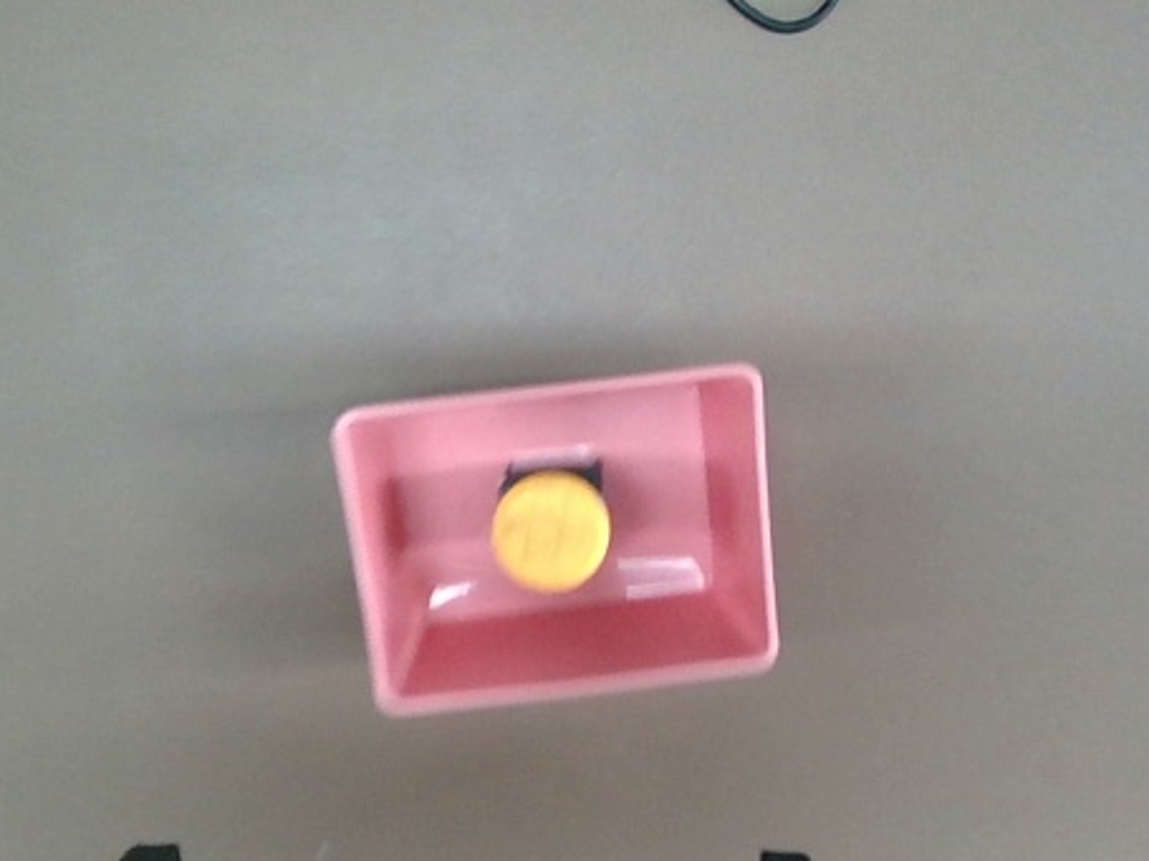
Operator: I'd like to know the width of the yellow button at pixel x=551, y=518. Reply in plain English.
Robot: For the yellow button at pixel x=551, y=518, the width is 3.9 centimetres.
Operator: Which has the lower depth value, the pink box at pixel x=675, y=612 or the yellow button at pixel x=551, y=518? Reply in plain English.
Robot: Of the pink box at pixel x=675, y=612 and the yellow button at pixel x=551, y=518, the shallower in depth is the yellow button.
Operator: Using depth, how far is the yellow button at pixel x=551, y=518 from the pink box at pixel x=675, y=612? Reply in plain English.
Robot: Taking depth into account, the yellow button at pixel x=551, y=518 and the pink box at pixel x=675, y=612 are 9.9 centimetres apart.
